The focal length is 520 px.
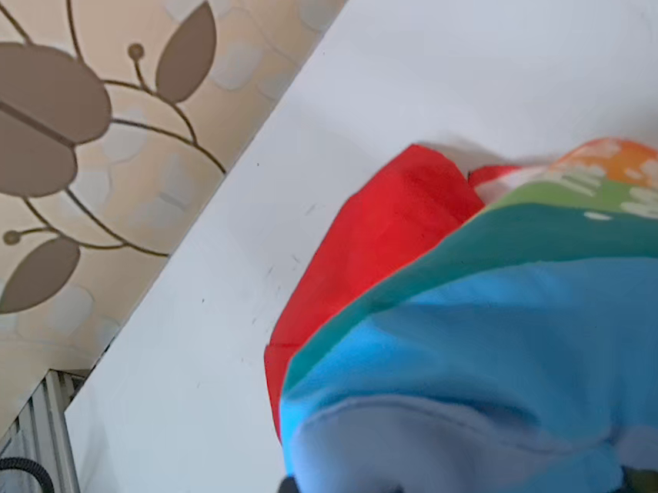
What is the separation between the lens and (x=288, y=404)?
0.10 meters

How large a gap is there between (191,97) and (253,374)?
333 mm

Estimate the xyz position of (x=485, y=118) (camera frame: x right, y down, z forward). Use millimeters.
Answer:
(113, -88, 377)

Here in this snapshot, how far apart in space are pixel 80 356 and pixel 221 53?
41.0 cm

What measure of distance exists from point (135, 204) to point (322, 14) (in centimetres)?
32.2

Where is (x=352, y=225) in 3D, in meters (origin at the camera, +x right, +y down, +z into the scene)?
(0.017, -0.015, 0.378)

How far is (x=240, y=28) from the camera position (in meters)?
0.59

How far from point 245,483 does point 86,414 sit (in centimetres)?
24.2

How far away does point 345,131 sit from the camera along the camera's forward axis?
458 millimetres

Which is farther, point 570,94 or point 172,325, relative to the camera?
point 172,325

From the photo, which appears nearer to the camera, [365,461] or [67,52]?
[365,461]

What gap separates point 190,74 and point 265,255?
0.830ft

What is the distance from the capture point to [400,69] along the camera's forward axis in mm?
446

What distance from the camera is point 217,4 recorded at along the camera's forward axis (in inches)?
22.35

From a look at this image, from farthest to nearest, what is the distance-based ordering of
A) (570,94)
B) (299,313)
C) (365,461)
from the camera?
(299,313) > (570,94) > (365,461)

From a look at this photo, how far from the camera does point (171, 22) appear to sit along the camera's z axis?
1.809 feet

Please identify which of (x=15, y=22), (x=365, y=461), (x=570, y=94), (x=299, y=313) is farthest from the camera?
(x=15, y=22)

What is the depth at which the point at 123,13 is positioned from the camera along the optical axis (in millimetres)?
523

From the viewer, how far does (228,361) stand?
446mm

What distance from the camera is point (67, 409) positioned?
573 mm

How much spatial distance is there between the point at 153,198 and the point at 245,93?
16.7 centimetres

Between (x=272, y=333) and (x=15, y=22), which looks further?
(x=15, y=22)

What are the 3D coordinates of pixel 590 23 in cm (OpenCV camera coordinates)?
(17.9, -14.4, 35.4)
